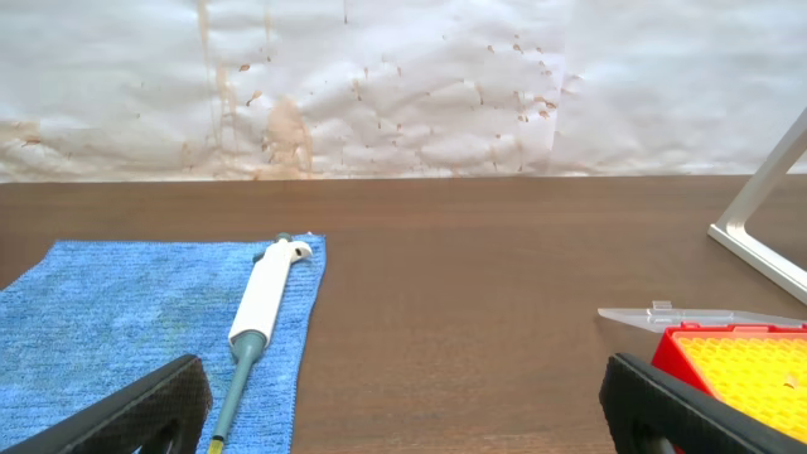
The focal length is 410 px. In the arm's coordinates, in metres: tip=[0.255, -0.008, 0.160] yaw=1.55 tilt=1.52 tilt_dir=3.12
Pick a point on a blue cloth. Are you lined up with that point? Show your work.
Blue cloth: at (115, 329)
Spot straight below the gripper: below the image
Gap right in the image ≈ -0.242 m
Gap up in the image ≈ 0.170 m
Image right, in the arm's axes = (cos(yaw), sin(yaw)) = (cos(1.55), sin(1.55)) = (0.021, 1.000)
Image up, in the arm's axes = (-sin(yaw), cos(yaw)) = (-1.000, 0.021)
Move = gap right × image right + gap up × image up = -0.242 × (0.021, 1.000) + 0.170 × (-1.000, 0.021) = (-0.175, -0.238) m
New position = tip + move = (0.255, -0.008) + (-0.175, -0.238) = (0.080, -0.246) m
Length of the move = √((-0.175)² + (-0.238)²) = 0.295 m
Lined up (within 0.02 m)? 0.295 ≥ 0.02, so no
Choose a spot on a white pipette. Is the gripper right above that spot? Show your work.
White pipette: at (262, 307)
Spot straight below the gripper: below the image
Gap right in the image ≈ -0.118 m
Gap up in the image ≈ 0.185 m
Image right, in the arm's axes = (cos(yaw), sin(yaw)) = (cos(1.55), sin(1.55)) = (0.021, 1.000)
Image up, in the arm's axes = (-sin(yaw), cos(yaw)) = (-1.000, 0.021)
Move = gap right × image right + gap up × image up = -0.118 × (0.021, 1.000) + 0.185 × (-1.000, 0.021) = (-0.187, -0.114) m
New position = tip + move = (0.255, -0.008) + (-0.187, -0.114) = (0.068, -0.122) m
Length of the move = √((-0.187)² + (-0.114)²) = 0.219 m
Lined up (within 0.02 m)? 0.219 ≥ 0.02, so no
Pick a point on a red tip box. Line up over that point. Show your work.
Red tip box: at (744, 367)
Spot straight below the gripper: below the image
Gap right in the image ≈ 0.203 m
Gap up in the image ≈ 0.116 m
Image right, in the arm's axes = (cos(yaw), sin(yaw)) = (cos(1.55), sin(1.55)) = (0.021, 1.000)
Image up, in the arm's axes = (-sin(yaw), cos(yaw)) = (-1.000, 0.021)
Move = gap right × image right + gap up × image up = 0.203 × (0.021, 1.000) + 0.116 × (-1.000, 0.021) = (-0.112, 0.205) m
New position = tip + move = (0.255, -0.008) + (-0.112, 0.205) = (0.143, 0.197) m
Length of the move = √((-0.112)² + 0.205²) = 0.234 m
Lined up before moving (within 0.02 m)? 0.234 ≥ 0.02, so no
